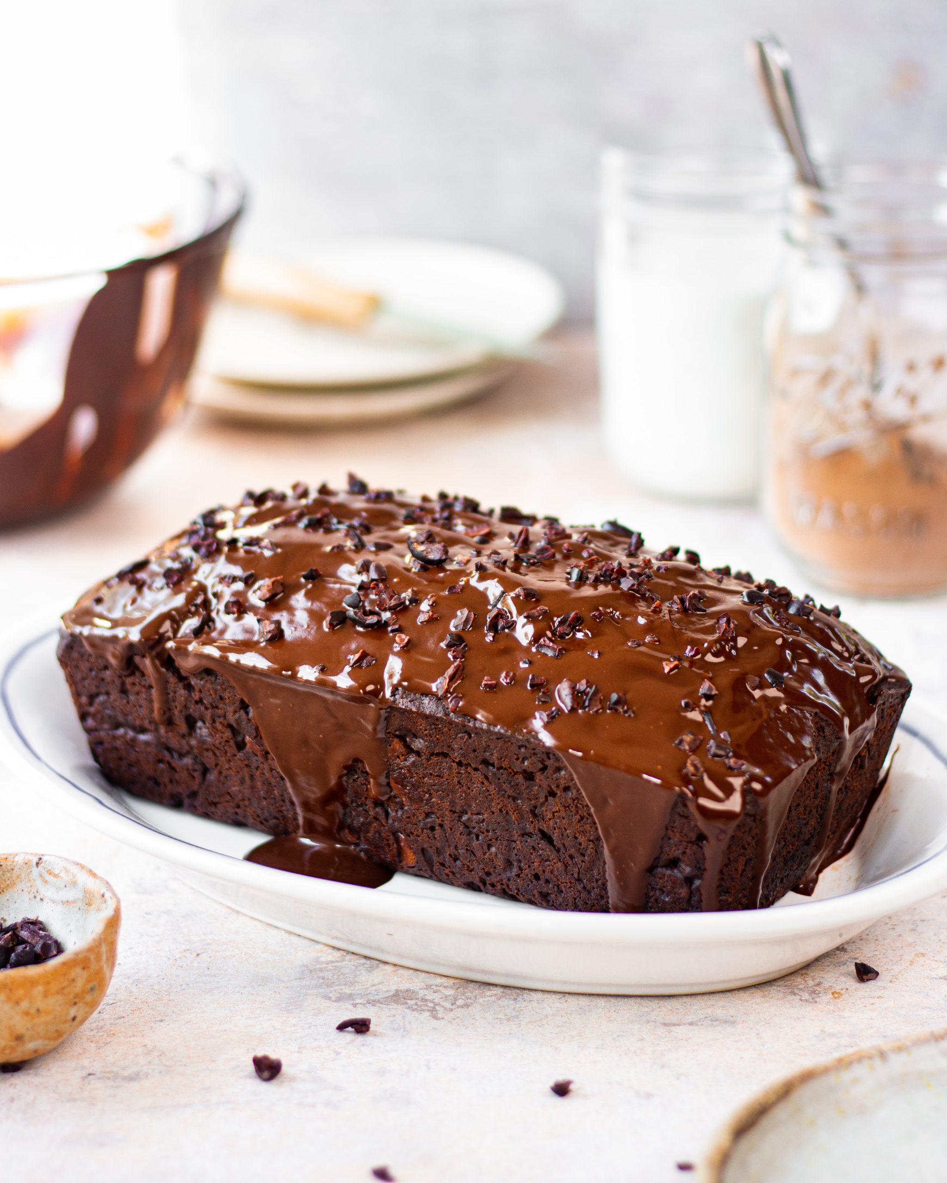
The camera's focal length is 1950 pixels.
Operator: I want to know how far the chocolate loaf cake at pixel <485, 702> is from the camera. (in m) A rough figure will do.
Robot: 0.51 metres
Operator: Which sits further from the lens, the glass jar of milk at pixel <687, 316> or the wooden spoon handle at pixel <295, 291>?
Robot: the wooden spoon handle
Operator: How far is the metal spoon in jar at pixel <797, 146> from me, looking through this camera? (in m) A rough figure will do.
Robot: 0.66 metres
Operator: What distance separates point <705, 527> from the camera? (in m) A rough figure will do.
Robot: 0.73 metres
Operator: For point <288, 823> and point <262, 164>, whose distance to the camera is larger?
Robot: point <262, 164>
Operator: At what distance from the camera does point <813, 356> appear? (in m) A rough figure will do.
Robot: 0.67 metres
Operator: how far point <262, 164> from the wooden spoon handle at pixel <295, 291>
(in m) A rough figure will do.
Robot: 0.12 metres
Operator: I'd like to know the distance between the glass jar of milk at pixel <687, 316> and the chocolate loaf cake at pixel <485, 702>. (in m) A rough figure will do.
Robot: 0.25 metres
